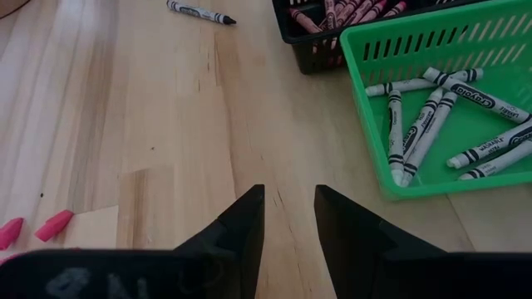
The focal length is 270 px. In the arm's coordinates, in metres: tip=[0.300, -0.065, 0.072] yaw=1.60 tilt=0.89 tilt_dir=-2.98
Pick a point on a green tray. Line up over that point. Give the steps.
Green tray: pixel (465, 166)
Where the gripper would land: (301, 240)
Offset right in the picture: about 0.111 m
Offset up in the picture: about 0.043 m
Picture right, in the arm's axes = (cos(yaw), sin(yaw)) = (cos(1.60), sin(1.60)) = (-0.029, 1.000)
Picture up, in the arm's axes = (-sin(yaw), cos(yaw)) = (-1.000, -0.029)
Move = offset right * picture right + offset up * picture up = 0.111 * (-0.029, 1.000) + 0.043 * (-1.000, -0.029) = (-0.046, 0.110) m
Goal = tip + move = (0.300, -0.065) + (-0.046, 0.110) = (0.254, 0.045) m
Length of the move = sqrt((-0.046)^2 + 0.110^2) = 0.119 m
Lined up before the move (within 0.02 m)? 0.119 >= 0.02, so no
